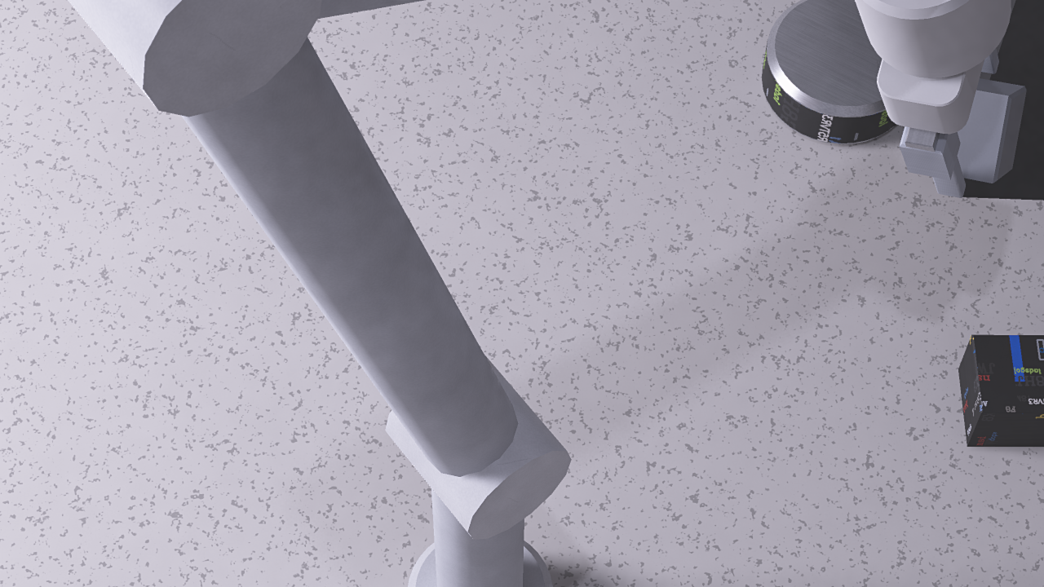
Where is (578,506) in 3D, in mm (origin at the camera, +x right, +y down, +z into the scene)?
(29, 108, 1114)

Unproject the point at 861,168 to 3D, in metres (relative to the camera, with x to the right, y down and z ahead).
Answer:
(0.188, -0.069, 1.219)

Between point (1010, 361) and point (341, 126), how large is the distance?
1.872 ft

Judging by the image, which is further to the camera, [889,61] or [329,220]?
[889,61]

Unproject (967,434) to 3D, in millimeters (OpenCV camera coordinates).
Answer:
(229, 72, 1131)

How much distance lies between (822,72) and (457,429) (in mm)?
450

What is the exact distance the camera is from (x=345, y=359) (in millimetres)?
1155

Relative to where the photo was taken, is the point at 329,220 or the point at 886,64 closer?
the point at 329,220

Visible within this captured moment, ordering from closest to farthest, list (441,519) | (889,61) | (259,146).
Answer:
(259,146) → (889,61) → (441,519)

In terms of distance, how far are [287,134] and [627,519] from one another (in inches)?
21.22

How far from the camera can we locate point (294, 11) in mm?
552

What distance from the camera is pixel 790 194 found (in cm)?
121.0

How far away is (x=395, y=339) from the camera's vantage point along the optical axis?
748 millimetres

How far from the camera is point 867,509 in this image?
1.115 meters

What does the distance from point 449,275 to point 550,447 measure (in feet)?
0.987

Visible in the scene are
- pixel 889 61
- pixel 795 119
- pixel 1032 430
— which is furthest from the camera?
pixel 795 119

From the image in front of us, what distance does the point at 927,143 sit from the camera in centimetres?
91.8

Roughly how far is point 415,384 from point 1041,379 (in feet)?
1.441

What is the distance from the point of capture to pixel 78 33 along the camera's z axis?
126.0 cm

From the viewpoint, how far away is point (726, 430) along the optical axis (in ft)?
3.729

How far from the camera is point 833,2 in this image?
1233mm

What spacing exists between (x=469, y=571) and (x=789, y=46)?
15.36 inches

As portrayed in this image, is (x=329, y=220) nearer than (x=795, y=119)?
Yes
